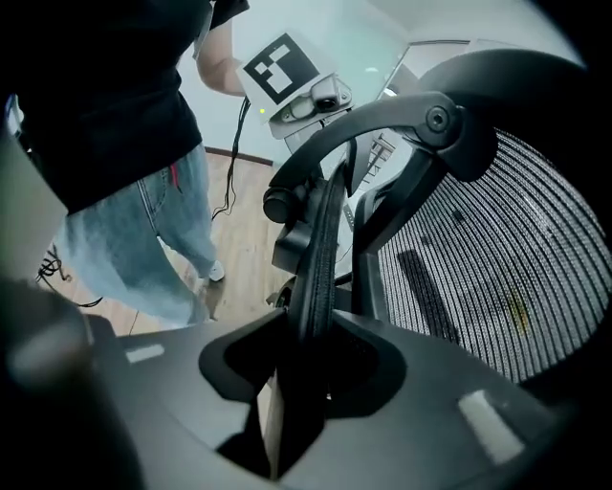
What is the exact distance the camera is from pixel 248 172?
5.528 feet

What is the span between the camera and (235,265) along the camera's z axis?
1.019 meters

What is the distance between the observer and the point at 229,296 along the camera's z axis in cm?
88.3

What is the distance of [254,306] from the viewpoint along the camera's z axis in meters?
0.904

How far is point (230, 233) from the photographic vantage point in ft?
3.768

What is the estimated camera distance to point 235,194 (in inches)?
55.39

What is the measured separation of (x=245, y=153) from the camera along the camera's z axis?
5.848ft

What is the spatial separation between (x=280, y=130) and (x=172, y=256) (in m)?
1.198

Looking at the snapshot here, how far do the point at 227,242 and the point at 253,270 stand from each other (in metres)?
0.324

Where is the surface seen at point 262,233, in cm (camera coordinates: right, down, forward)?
(-39.7, -6.8, 126.7)

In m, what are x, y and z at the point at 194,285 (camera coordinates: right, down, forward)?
(-0.758, 0.299, 0.813)

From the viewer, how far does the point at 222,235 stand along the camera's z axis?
110.3 centimetres

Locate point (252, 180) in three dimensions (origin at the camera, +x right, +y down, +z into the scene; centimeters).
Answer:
(-65.5, -74.6, 162.8)

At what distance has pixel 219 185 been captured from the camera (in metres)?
1.398
